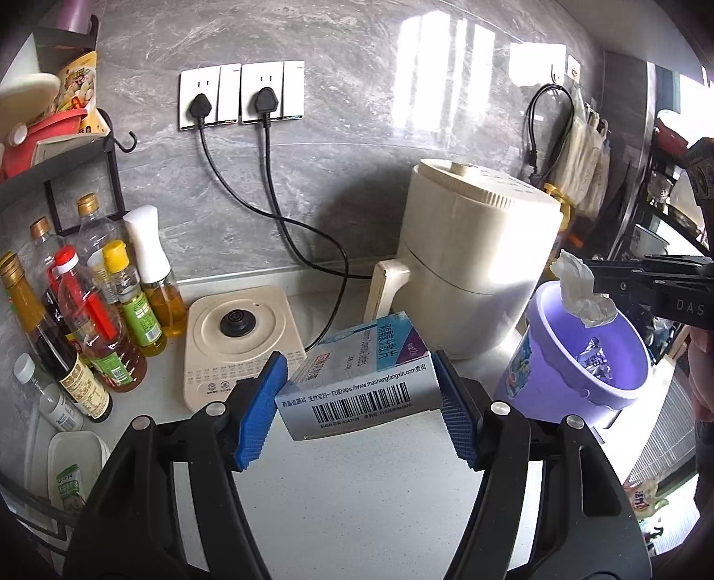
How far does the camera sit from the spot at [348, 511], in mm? Around 209 mm
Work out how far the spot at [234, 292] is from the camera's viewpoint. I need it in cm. Around 43.2 cm
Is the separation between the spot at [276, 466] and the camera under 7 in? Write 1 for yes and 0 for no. 0
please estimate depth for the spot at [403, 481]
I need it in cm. Around 24.0 cm
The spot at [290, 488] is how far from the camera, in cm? Around 22.4 cm
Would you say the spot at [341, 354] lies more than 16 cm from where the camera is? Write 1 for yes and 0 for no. 0
